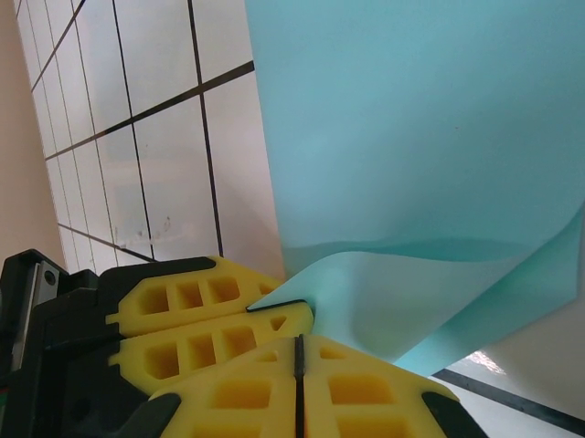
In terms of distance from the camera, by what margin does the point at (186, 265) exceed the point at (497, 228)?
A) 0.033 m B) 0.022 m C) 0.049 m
C)
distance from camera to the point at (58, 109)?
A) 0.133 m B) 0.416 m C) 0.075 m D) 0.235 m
B)
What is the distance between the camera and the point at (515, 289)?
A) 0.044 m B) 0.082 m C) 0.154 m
B)
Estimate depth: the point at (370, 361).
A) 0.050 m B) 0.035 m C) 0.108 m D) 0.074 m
D)
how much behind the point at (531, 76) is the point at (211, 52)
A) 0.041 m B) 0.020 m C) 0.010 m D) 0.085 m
D)
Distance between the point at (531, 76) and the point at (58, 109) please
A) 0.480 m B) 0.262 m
A)
